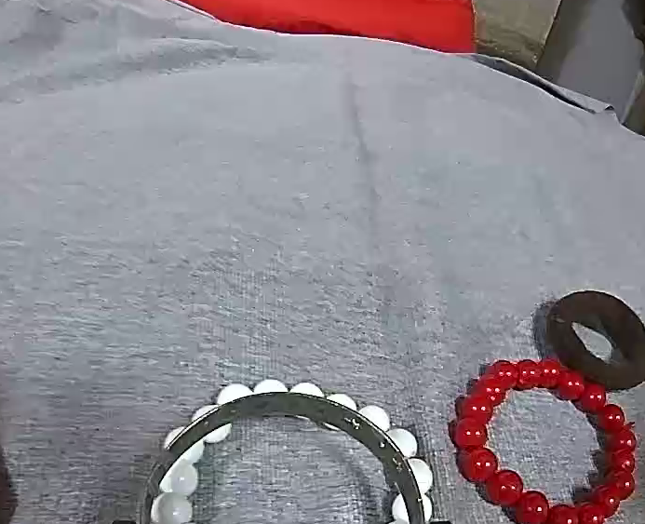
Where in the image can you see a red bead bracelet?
[544,447]

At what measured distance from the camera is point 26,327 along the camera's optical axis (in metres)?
0.158

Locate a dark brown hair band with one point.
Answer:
[599, 340]

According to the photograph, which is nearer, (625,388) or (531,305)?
(625,388)

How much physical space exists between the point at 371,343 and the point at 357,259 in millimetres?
44

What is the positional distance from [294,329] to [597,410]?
0.102m

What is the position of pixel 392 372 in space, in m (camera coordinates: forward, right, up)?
(0.165, 0.021, -0.032)

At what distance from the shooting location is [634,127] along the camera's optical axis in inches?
37.70

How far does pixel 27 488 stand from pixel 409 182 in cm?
21.2

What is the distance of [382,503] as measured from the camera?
5.11 inches

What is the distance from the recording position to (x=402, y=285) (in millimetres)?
200

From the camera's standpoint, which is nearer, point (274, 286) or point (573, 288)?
point (274, 286)

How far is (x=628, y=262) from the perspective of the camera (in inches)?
10.48

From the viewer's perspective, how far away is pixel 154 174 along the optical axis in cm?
24.0

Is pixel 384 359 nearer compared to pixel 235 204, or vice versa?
pixel 384 359

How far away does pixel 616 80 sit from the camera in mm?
944

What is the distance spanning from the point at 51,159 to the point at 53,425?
0.502 feet

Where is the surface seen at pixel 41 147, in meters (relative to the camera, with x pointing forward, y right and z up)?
(0.252, -0.133, 0.061)

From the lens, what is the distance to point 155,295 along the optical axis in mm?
177
